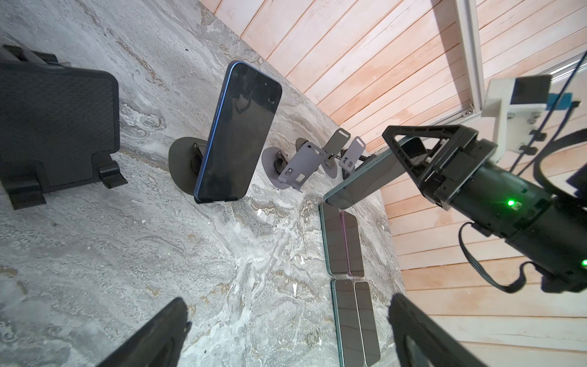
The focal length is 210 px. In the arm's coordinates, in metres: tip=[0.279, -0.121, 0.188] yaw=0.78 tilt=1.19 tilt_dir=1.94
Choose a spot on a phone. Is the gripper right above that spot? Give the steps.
Phone: pixel (249, 98)
Going straight down, the gripper lands at: (163, 313)
Offset right in the picture ≈ -0.009 m (as if seen from straight overhead; perspective puts the point's pixel right of the landing spot)
Offset up in the picture ≈ 0.174 m
Picture right, in the arm's axes = (cos(yaw), sin(yaw)) = (cos(0.78), sin(0.78)) = (0.711, 0.703)
Picture up, in the arm's axes = (-sin(yaw), cos(yaw)) = (-0.703, 0.711)
Move = offset right × picture right + offset up × picture up = -0.009 × (0.711, 0.703) + 0.174 × (-0.703, 0.711) = (-0.129, 0.117) m
Goal = tip + move = (0.279, -0.121) + (-0.129, 0.117) = (0.150, -0.004) m
Length of the move = √((-0.129)² + 0.117²) = 0.174 m
Lined up (within 0.02 m)? 0.174 ≥ 0.02, so no
